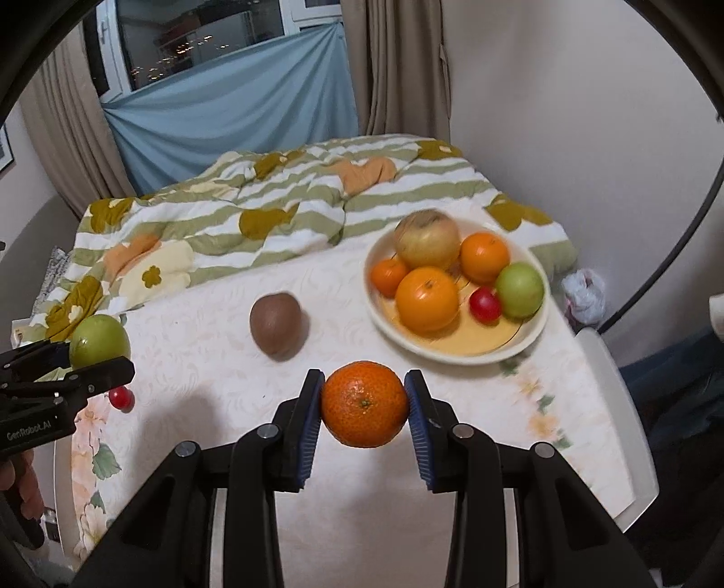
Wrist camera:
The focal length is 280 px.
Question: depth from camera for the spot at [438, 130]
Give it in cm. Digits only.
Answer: 112.7

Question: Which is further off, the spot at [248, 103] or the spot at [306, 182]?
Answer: spot at [248, 103]

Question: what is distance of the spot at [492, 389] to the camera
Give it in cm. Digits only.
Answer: 22.1

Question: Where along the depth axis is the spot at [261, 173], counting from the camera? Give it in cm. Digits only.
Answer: 93.7

